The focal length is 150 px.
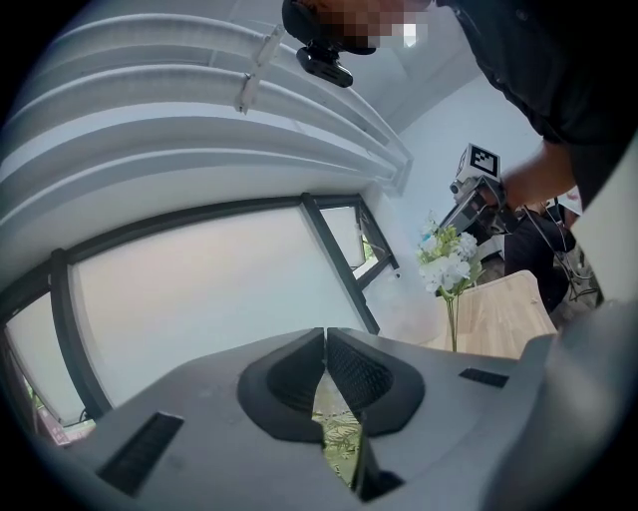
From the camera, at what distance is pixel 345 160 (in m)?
1.116

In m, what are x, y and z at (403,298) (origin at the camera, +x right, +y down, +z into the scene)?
(0.914, 0.509, 1.545)

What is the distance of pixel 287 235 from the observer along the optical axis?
1034mm

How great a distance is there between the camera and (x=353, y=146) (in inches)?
42.36

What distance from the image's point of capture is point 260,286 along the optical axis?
2.588ft

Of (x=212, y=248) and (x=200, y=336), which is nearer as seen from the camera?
(x=200, y=336)

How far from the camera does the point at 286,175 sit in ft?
2.630

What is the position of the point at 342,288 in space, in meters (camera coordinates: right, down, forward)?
(0.161, 0.280, 1.174)

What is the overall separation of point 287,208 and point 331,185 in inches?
17.55

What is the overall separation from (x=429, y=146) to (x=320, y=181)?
1.746 metres

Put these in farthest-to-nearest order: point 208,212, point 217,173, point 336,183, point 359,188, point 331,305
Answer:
point 359,188 → point 336,183 → point 331,305 → point 208,212 → point 217,173

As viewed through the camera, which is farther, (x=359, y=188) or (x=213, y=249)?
(x=359, y=188)

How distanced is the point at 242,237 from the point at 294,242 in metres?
0.355

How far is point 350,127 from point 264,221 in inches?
37.06

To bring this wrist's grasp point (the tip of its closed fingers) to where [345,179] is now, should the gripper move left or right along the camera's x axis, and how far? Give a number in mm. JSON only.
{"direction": "right", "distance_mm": 200}

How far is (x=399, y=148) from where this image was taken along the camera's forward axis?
5.225 feet

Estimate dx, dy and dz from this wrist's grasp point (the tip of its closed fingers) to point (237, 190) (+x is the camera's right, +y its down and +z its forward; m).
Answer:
(-0.437, -0.377, 0.562)

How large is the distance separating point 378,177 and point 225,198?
182.9cm

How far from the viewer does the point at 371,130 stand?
41.60 inches

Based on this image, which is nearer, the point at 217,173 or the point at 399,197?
the point at 217,173

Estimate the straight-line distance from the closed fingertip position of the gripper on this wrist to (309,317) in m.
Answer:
0.869

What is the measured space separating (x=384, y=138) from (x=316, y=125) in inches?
35.85

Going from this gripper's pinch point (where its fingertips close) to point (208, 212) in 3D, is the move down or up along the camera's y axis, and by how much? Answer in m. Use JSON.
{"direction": "up", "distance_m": 0.275}

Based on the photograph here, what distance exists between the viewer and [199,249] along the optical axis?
64.6cm

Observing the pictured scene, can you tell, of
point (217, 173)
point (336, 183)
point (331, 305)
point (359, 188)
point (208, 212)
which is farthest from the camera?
point (359, 188)

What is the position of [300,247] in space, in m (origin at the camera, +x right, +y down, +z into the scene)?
(-0.155, -0.049, 1.066)

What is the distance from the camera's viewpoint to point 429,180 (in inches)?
64.83
